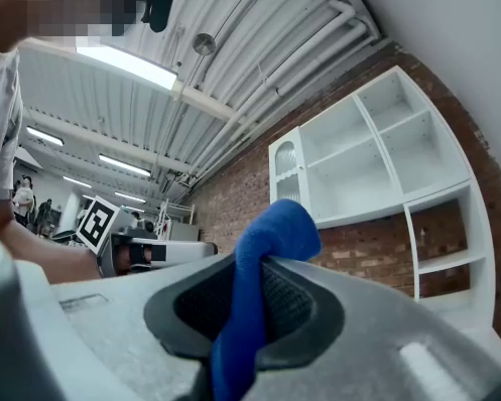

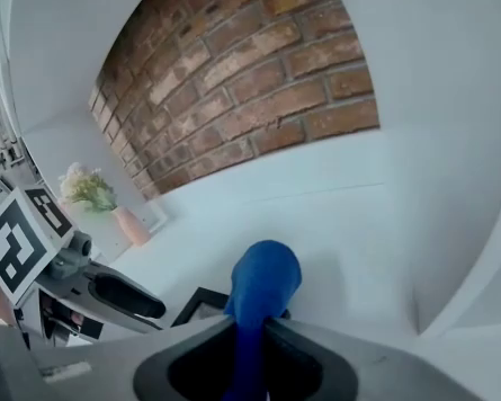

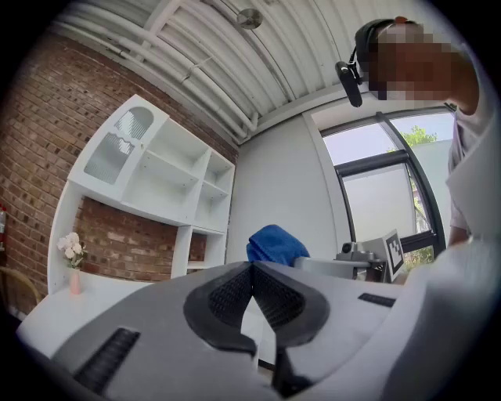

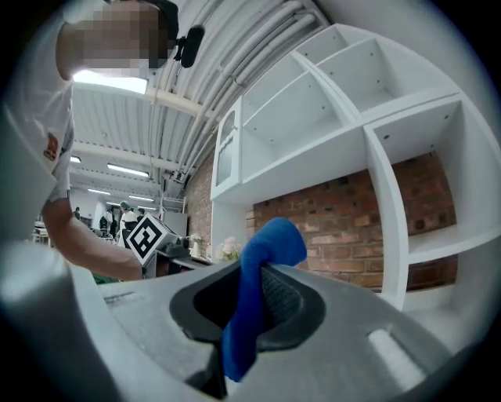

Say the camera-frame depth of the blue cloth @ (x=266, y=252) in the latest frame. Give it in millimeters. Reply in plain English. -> That's 104 millimetres.
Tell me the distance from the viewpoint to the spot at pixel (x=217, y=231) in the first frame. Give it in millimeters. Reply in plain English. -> Approximately 2380 millimetres.
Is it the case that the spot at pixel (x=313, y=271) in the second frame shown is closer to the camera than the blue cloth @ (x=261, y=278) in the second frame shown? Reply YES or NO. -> NO
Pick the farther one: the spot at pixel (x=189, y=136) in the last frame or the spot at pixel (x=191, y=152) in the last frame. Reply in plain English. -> Probably the spot at pixel (x=191, y=152) in the last frame.
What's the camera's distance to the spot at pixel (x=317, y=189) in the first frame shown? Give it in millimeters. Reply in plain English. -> 860 millimetres or so.
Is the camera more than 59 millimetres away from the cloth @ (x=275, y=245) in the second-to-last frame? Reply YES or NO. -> YES
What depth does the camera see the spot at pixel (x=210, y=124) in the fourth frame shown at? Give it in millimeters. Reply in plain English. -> The camera is 1532 millimetres from the spot at pixel (x=210, y=124) in the fourth frame shown.
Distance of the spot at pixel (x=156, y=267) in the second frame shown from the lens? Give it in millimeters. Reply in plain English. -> Maybe 287 millimetres.
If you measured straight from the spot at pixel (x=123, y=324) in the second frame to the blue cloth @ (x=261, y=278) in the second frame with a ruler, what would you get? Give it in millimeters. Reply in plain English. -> About 127 millimetres, straight-line.
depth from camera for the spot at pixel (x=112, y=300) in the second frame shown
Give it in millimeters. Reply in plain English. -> Its depth is about 146 millimetres.
